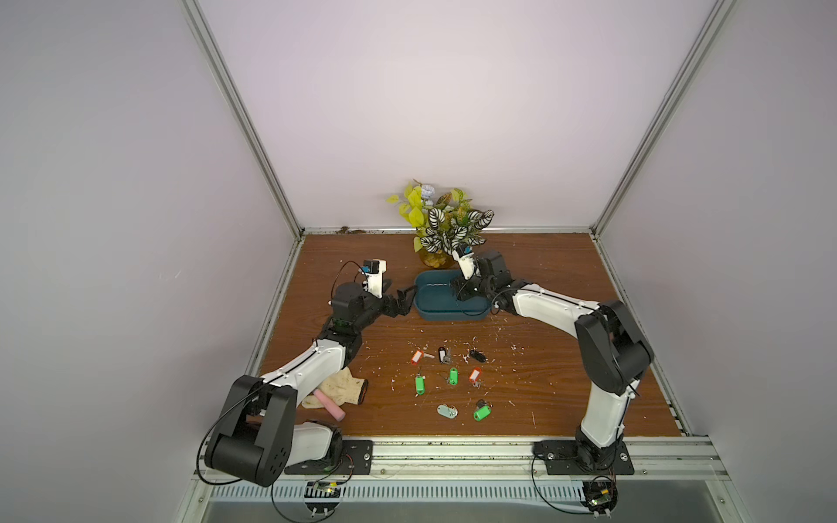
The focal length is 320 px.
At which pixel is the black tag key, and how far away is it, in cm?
(443, 358), 90.9 cm
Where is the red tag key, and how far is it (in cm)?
(474, 377), 87.3 cm
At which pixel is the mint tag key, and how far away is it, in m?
(444, 410), 0.820 m
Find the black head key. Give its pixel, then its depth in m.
(476, 355), 0.913 m
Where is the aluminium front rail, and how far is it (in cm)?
(417, 460), 76.6 cm
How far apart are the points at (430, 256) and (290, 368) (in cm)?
65.7
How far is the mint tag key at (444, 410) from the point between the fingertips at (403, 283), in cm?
34.5
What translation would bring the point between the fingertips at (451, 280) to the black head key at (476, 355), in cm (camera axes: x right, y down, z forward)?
6.9, 21.4, -3.7
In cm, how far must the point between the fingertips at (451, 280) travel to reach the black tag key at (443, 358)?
22.6
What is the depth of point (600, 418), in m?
0.597
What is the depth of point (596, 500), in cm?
72.3
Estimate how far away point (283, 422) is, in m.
0.432
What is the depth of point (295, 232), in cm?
125.6
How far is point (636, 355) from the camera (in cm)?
51.3
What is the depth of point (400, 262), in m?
1.149
